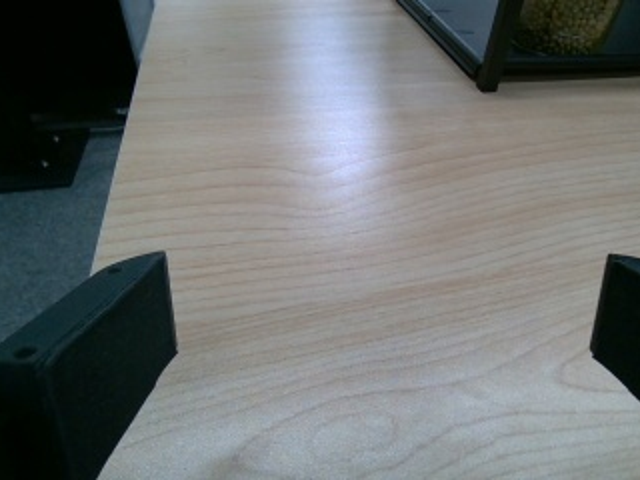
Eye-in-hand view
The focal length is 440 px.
I need to know which is nearer the camera, the point at (525, 415) or the yellow-filled jar at (569, 25).
(a) the yellow-filled jar at (569, 25) (b) the point at (525, 415)
(b) the point at (525, 415)

Could you work out the distance between the point at (379, 93) and the yellow-filled jar at (569, 25)?
(a) 47 mm (b) 132 mm (c) 78 mm
(b) 132 mm

I need to know if the point at (175, 297) is closer than 330 mm to the camera.
(a) No (b) Yes
(b) Yes

Is the point at (157, 171) in excess of 360 mm from the lens?
(a) No (b) Yes
(a) No

distance from camera to the point at (195, 173)?
(a) 206 mm (b) 126 mm
(a) 206 mm

What's the camera depth reading for the point at (551, 395)?
(a) 128 mm (b) 70 mm
(a) 128 mm

